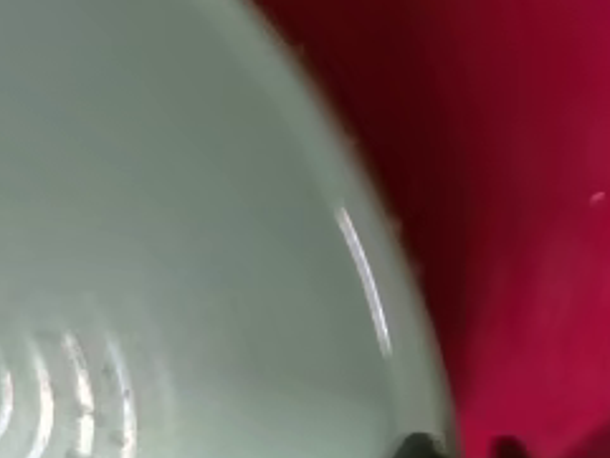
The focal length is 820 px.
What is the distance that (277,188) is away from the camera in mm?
106

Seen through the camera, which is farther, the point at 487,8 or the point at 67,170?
the point at 67,170

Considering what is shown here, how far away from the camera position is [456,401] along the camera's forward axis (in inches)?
4.33

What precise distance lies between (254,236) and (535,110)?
1.58 inches

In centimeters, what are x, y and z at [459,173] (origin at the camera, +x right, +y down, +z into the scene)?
(1.9, -0.7, 9.8)

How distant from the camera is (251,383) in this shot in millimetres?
118

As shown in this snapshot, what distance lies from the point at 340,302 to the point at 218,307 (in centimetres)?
1.7

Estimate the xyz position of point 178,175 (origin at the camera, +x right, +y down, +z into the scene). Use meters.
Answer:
(-0.016, -0.007, 0.111)

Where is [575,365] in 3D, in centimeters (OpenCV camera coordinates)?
(3.4, 1.7, 10.1)

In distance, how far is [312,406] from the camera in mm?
116

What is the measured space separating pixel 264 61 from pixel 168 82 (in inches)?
0.52

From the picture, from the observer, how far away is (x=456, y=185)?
0.10 metres

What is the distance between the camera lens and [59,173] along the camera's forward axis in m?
0.12

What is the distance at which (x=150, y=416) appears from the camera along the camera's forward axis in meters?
0.13

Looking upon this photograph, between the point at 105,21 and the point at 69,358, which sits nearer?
the point at 105,21

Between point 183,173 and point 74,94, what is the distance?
0.68 inches

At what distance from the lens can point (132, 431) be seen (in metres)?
0.13

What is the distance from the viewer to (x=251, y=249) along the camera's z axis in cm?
11.1

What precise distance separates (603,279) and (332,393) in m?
0.04

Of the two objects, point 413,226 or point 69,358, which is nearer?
point 413,226
